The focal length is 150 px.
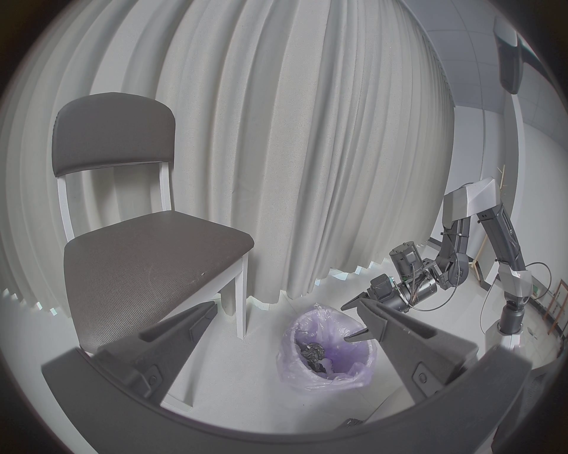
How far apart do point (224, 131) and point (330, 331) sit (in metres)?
0.67

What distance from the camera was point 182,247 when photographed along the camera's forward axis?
278 mm

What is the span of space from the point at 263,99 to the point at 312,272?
720 millimetres

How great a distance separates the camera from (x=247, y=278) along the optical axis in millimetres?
673

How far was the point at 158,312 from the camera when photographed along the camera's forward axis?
148mm

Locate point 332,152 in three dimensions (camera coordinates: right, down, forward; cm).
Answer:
(17.7, -27.1, 51.0)

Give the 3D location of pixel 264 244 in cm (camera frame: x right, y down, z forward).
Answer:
(-7.8, 6.7, 60.2)

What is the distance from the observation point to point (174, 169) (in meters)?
0.42

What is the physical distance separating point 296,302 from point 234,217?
0.56 m

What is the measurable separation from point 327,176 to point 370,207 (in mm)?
464

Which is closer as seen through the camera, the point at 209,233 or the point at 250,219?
the point at 209,233

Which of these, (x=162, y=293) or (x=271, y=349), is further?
(x=271, y=349)

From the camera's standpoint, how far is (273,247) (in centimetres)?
59.4

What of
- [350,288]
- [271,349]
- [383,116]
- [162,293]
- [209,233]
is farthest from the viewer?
[350,288]

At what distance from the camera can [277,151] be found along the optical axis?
485mm

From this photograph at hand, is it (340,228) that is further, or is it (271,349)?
(340,228)

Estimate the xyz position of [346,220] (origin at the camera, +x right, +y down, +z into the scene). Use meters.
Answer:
(0.363, -0.040, 0.854)

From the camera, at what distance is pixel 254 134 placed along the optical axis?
41.7cm

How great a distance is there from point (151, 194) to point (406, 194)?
5.244 feet

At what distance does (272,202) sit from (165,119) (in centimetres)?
46.0

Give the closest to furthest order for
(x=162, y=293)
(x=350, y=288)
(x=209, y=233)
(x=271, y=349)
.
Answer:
(x=162, y=293) < (x=209, y=233) < (x=271, y=349) < (x=350, y=288)

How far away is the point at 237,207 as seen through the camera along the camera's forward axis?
17.96 inches

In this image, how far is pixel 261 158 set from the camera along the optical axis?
486 mm
